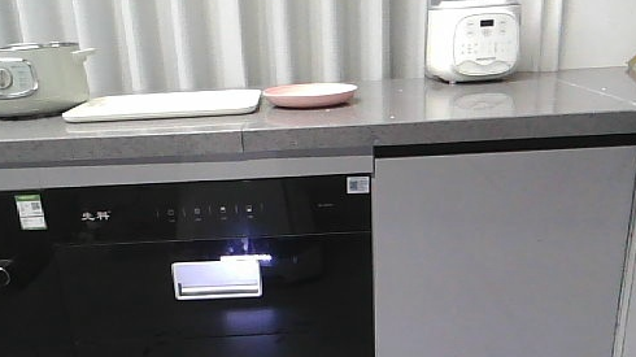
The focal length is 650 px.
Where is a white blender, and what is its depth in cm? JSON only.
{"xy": [473, 24], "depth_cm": 142.8}
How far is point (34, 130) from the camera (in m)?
1.182
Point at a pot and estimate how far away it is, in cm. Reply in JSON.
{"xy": [26, 78], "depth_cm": 125.4}
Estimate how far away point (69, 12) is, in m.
1.645
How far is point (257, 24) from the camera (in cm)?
166.0
